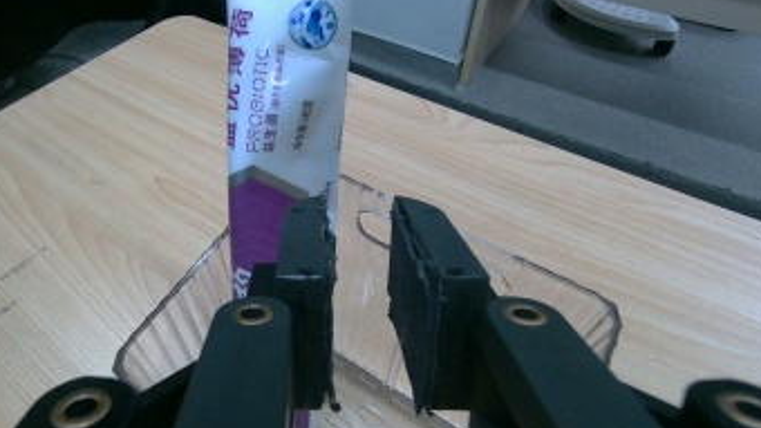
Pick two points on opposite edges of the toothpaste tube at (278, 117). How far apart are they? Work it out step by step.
Physical size ≈ 3.3 cm
Opposite edges: (229, 117), (343, 117)
Apparent size = 343 − 229 = 114 px
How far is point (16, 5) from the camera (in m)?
1.315
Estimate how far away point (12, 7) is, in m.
1.307
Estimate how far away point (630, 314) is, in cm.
25.9
